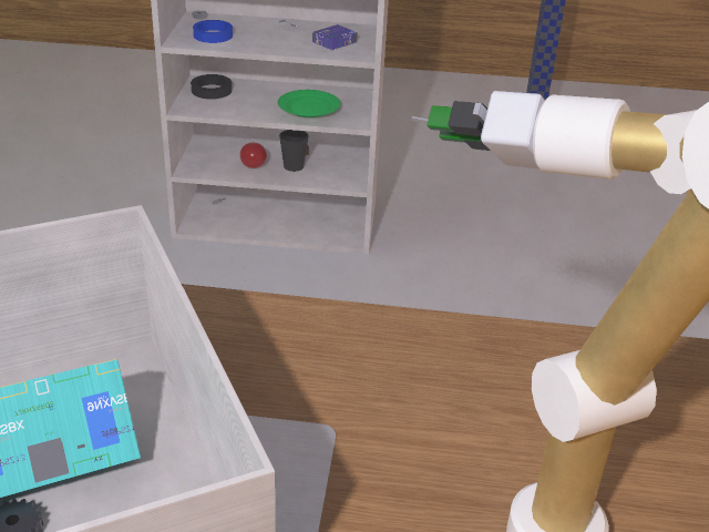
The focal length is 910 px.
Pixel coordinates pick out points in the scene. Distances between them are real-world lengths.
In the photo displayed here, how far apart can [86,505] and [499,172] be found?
2287 mm

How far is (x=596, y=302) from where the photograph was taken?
2.367m

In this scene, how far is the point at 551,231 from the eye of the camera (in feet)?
8.673

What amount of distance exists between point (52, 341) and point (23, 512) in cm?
21.6

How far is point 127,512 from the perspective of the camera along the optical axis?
1.952 feet

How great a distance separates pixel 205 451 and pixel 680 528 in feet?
1.433

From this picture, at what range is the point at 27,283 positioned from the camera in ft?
2.943

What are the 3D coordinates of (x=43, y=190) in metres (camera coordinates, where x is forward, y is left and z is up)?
(2.711, 0.926, 0.226)

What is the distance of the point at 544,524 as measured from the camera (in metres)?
0.765

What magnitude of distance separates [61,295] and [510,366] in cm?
47.9

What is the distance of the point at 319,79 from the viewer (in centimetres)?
250.1

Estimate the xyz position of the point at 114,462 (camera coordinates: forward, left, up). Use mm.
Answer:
(816, 215, -176)

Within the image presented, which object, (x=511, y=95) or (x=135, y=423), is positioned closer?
(x=511, y=95)

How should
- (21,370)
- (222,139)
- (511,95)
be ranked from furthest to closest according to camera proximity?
1. (222,139)
2. (21,370)
3. (511,95)

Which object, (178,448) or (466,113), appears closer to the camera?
(466,113)

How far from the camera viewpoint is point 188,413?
0.877 meters

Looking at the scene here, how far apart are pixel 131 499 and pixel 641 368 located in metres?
0.461

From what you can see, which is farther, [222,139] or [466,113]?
[222,139]

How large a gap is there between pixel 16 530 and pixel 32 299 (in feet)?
0.791

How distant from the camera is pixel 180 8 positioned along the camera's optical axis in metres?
2.360

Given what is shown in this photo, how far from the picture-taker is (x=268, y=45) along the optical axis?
2.248 metres

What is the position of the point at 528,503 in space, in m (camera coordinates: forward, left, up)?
(0.792, -0.152, -0.207)

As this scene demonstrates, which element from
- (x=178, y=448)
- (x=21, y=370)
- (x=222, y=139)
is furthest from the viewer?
(x=222, y=139)
